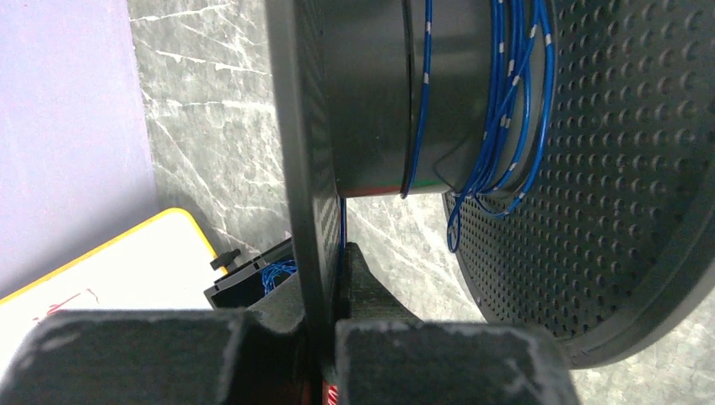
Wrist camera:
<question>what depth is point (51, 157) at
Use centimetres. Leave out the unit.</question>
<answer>44.7</answer>
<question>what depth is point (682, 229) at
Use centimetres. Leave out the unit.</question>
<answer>6.6</answer>
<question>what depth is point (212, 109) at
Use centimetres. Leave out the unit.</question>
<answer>43.5</answer>
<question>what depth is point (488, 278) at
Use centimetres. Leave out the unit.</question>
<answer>14.9</answer>
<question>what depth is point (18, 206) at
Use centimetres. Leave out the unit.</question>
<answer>43.6</answer>
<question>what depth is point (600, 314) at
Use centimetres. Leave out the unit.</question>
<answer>8.6</answer>
